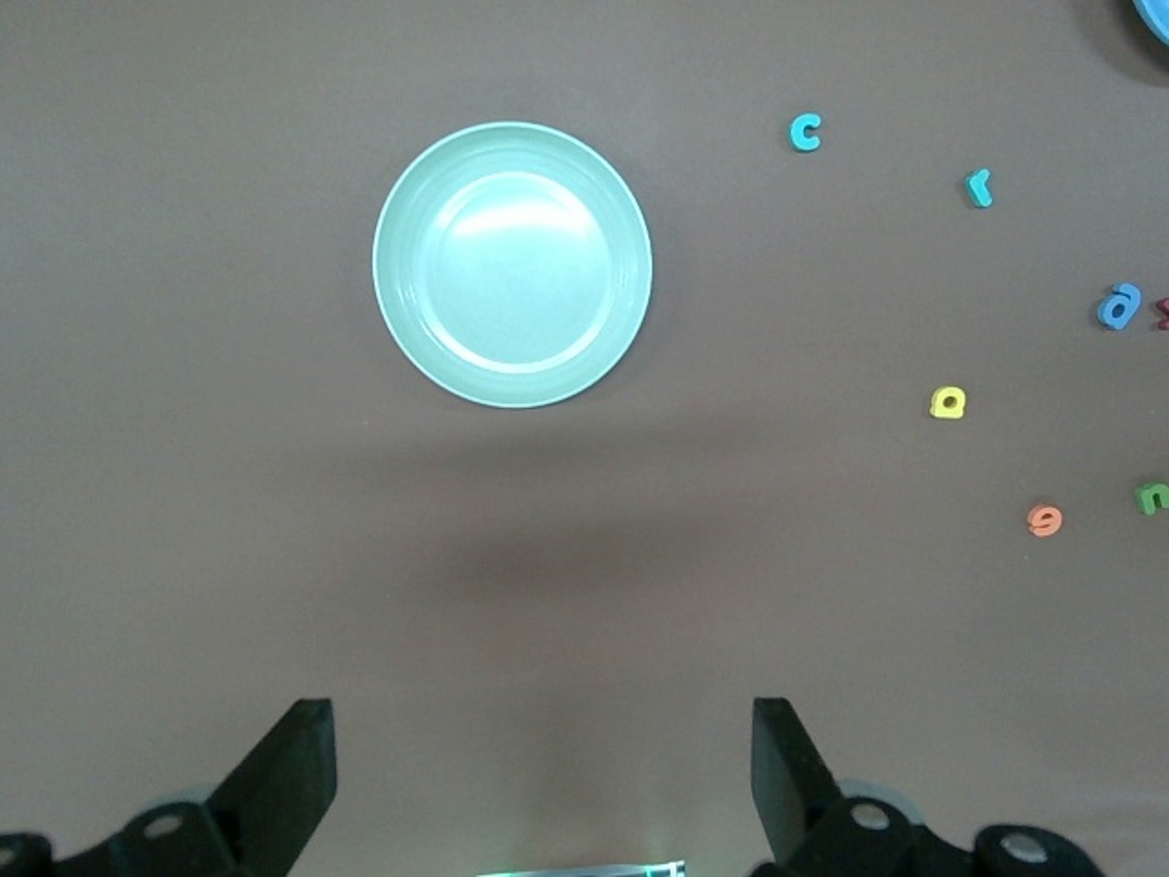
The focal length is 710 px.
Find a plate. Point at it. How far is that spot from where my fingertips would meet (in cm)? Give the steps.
Where the fingertips would meet: at (545, 714), depth ≈ 16.4 cm
Plate: at (514, 260), depth ≈ 51.6 cm
Ahead = object depth − fingertip depth = 51.6 − 16.4 = 35.2 cm
Right of the fingertips ≈ -4.5 cm
Down from the fingertips ≈ -19.8 cm
Total distance = √(ahead² + right² + down²) = √(35.2² + (-4.5)² + (-19.8)²) = 40.6 cm
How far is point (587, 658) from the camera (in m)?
0.596
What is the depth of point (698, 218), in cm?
52.2
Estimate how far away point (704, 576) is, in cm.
58.5
